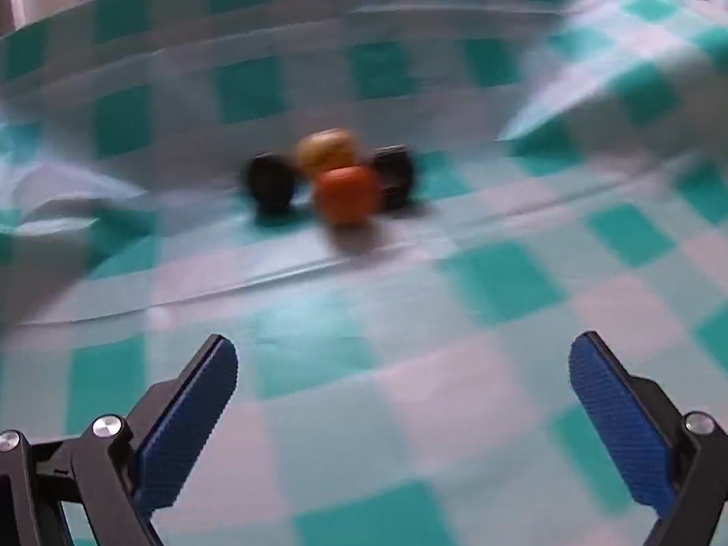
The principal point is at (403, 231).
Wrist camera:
Q: position of the loosely bunched fruits wrt camera, x right, y down, z forward, units cm?
A: [-4.3, -2.8, 24.7]
